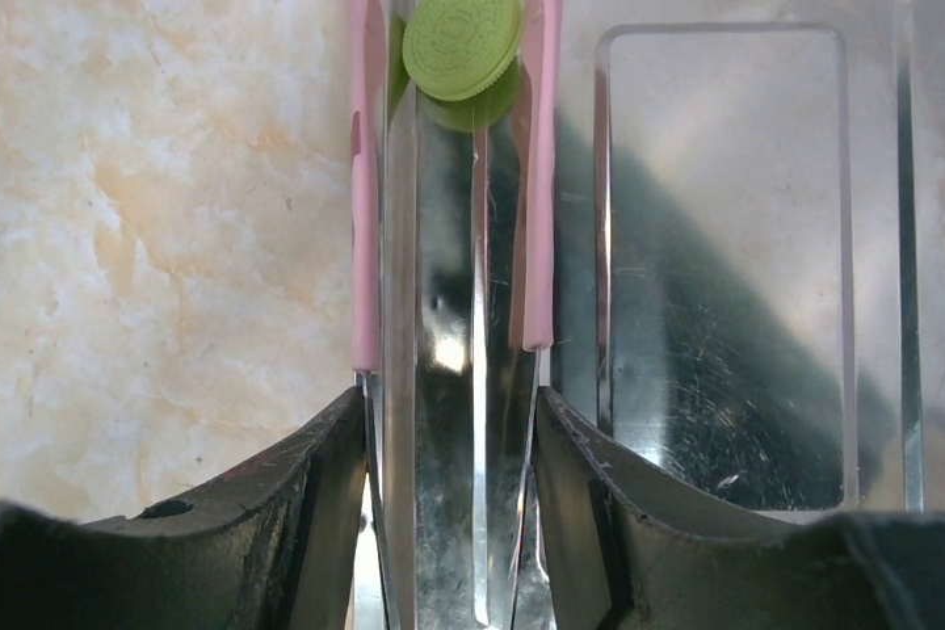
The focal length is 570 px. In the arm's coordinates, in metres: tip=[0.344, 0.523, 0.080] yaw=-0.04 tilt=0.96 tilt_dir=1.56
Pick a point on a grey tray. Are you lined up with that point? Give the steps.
Grey tray: pixel (723, 263)
Spot straight below the gripper: (460, 390)
Gap right in the picture ≈ 0.094 m
Gap up in the picture ≈ 0.045 m
Picture right, in the arm's axes = (cos(yaw), sin(yaw)) = (cos(-0.04), sin(-0.04)) = (0.999, -0.040)
Picture up, in the arm's axes = (-sin(yaw), cos(yaw)) = (0.040, 0.999)
Move = gap right · picture right + gap up · picture up = 0.094 · (0.999, -0.040) + 0.045 · (0.040, 0.999) = (0.096, 0.041) m
New position = tip + move = (0.344, 0.523) + (0.096, 0.041) = (0.440, 0.564) m
Length of the move = √(0.096² + 0.041²) = 0.104 m
Lined up (within 0.02 m)? 0.104 ≥ 0.02, so no
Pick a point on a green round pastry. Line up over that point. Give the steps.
Green round pastry: pixel (463, 46)
Spot straight below the gripper: (460, 390)
Gap right in the picture ≈ 0.002 m
Gap up in the picture ≈ 0.116 m
Picture right, in the arm's axes = (cos(yaw), sin(yaw)) = (cos(-0.04), sin(-0.04)) = (0.999, -0.040)
Picture up, in the arm's axes = (-sin(yaw), cos(yaw)) = (0.040, 0.999)
Move = gap right · picture right + gap up · picture up = 0.002 · (0.999, -0.040) + 0.116 · (0.040, 0.999) = (0.007, 0.116) m
New position = tip + move = (0.344, 0.523) + (0.007, 0.116) = (0.351, 0.639) m
Length of the move = √(0.007² + 0.116²) = 0.116 m
Already lined up (within 0.02 m)? 0.116 ≥ 0.02, so no
